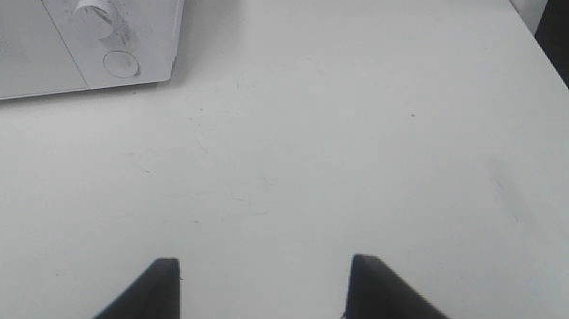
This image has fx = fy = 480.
If a curtain were drawn across the photo starting from the left edge, would the microwave at (49,23) be hidden before the centre is?
Answer:
Yes.
Once the photo is flipped left to right, which side of the frame holds the round button at (121,65), left or right?
Answer:
Right.
From the camera's view, if a tape measure were pulled out from the round button at (121,65) to reach the gripper, which way would it extend, left or right?
Answer:
Right.
